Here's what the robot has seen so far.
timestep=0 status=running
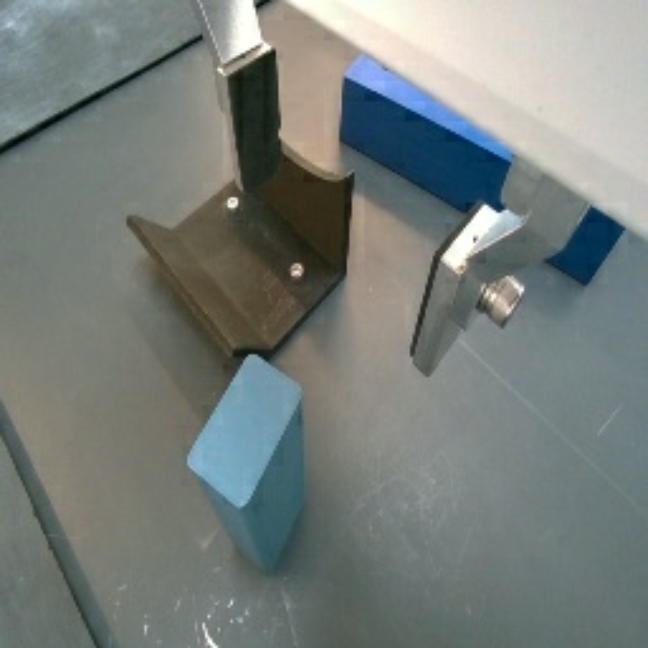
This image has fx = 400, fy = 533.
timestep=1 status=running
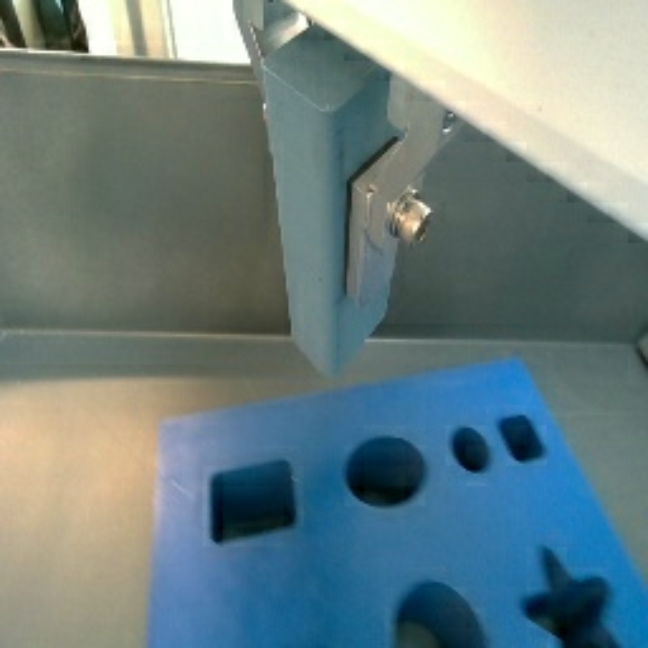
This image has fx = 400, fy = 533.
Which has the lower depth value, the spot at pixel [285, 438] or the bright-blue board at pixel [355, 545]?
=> the bright-blue board at pixel [355, 545]
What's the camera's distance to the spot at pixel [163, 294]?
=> 30.7 cm
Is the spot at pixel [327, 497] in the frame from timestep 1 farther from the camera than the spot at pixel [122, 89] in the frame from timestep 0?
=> no
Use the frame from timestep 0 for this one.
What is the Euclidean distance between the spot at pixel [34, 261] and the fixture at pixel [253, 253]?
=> 17.6 cm
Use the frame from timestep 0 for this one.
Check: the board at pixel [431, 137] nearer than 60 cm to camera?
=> yes
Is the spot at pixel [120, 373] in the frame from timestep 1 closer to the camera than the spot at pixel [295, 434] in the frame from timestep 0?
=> no
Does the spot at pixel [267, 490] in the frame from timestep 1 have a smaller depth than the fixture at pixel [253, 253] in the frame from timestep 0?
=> yes
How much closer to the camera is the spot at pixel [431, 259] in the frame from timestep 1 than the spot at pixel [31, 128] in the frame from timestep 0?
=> 6.6 cm
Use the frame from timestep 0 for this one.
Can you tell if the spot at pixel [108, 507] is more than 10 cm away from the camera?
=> yes
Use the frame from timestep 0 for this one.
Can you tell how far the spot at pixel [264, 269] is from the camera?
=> 29.8 cm
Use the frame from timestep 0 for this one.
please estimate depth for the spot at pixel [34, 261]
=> 31.0 cm
